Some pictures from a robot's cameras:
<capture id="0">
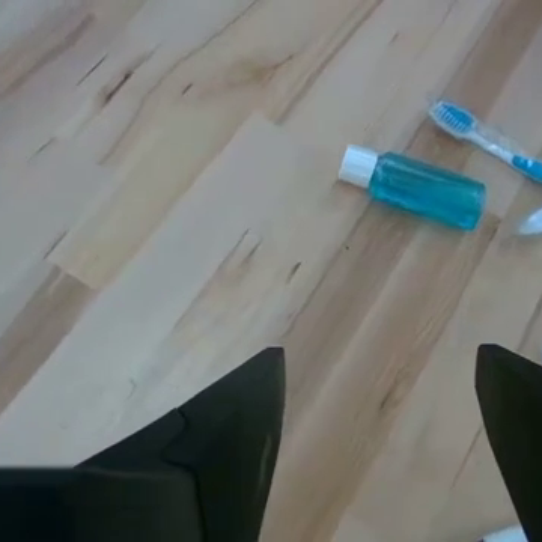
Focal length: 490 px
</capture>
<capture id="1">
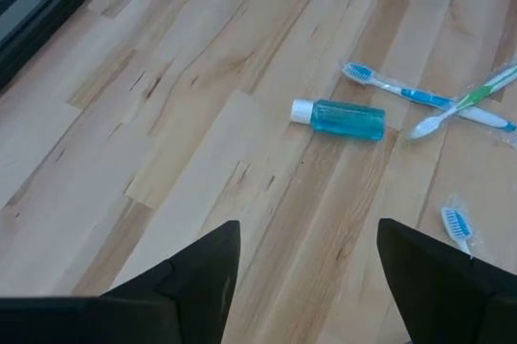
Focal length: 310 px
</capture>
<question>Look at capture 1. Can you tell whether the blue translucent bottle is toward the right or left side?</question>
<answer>right</answer>
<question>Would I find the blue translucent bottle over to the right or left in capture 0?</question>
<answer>right</answer>
